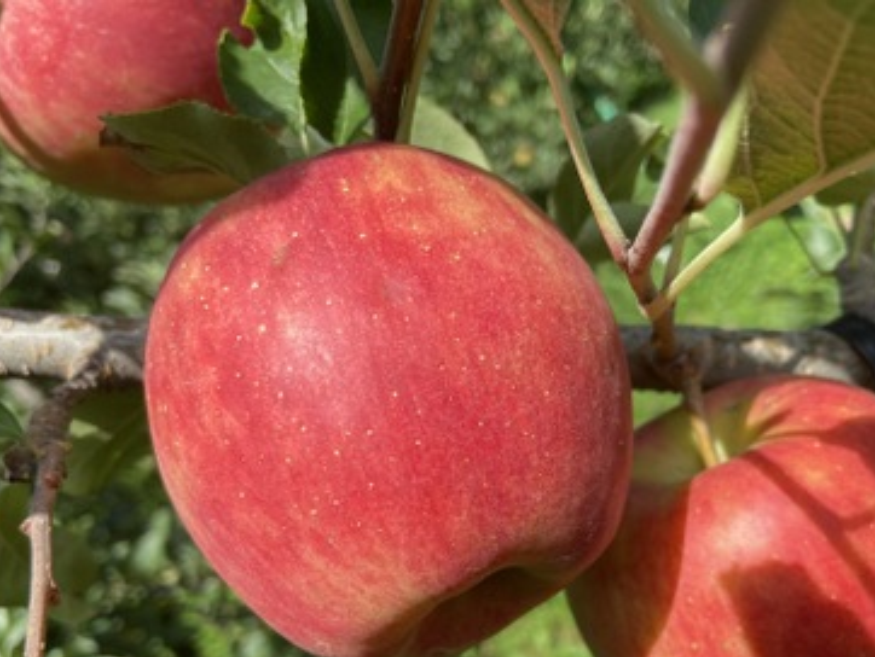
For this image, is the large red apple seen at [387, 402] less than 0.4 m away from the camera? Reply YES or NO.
YES
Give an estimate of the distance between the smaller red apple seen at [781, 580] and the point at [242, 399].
0.103 m
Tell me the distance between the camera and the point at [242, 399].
0.274 m
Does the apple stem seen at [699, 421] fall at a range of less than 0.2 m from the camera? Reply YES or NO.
NO
